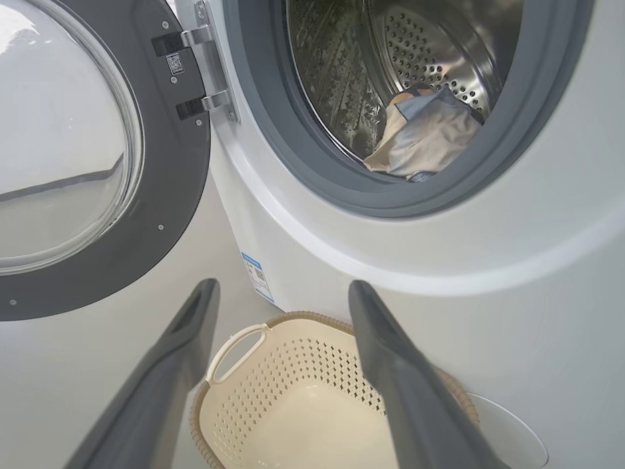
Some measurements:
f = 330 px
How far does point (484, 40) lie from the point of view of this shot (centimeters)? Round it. approximately 55 centimeters
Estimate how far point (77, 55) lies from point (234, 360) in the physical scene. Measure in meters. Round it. approximately 0.41 meters
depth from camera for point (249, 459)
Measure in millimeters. approximately 440 millimeters
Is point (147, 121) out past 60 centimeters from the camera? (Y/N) N
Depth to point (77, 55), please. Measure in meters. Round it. approximately 0.33 meters
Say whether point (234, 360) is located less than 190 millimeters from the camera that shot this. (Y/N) N
